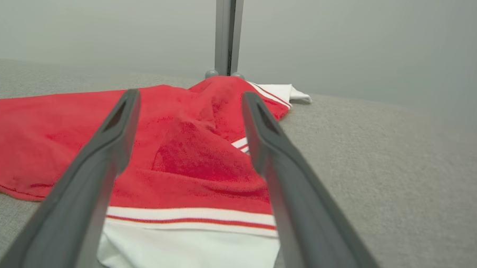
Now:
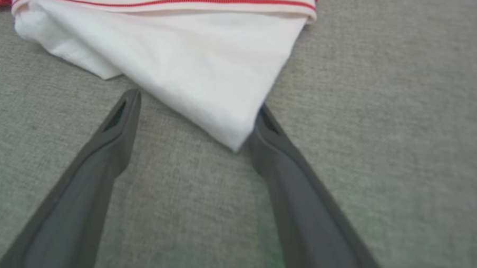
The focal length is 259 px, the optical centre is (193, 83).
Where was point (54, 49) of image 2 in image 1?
[103, 260]
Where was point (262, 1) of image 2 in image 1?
[250, 224]
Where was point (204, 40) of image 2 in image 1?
[213, 260]
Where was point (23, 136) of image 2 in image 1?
out of view
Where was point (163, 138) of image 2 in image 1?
out of view
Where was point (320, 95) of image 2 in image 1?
out of view
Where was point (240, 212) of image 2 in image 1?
out of view
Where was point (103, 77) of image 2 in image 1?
out of view
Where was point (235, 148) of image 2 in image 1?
out of view
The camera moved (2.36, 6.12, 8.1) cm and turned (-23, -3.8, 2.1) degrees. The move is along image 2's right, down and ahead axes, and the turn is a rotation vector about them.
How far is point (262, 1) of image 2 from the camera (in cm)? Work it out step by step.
Match in image 1: (250, 224)
Lens distortion: small
With the camera's turn undone = (250, 224) rotated by (23, 3.8, -2.1) degrees = (263, 107)
Disparity in y = 107 - 1 = 106 px
Pixels from centre = 107 - 83 = 24 px
Depth = (focal length × move down - pixels from centre × move ahead) / disparity = (259 × 6.12 - 24 × 8.1) / 106 = (1585.08 - 194.4) / 106 = 1390.68 / 106 = 13.1 cm
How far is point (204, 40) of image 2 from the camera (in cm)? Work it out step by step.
Match in image 1: (213, 260)
Lens distortion: small
With the camera's turn undone = (213, 260) rotated by (23, 3.8, -2.1) degrees = (230, 135)
Disparity in y = 135 - 40 = 95 px
Pixels from centre = 135 - 83 = 52 px
Depth = (focal length × move down - pixels from centre × move ahead) / disparity = (259 × 6.12 - 52 × 8.1) / 95 = (1585.08 - 421.2) / 95 = 1163.88 / 95 = 12.3 cm
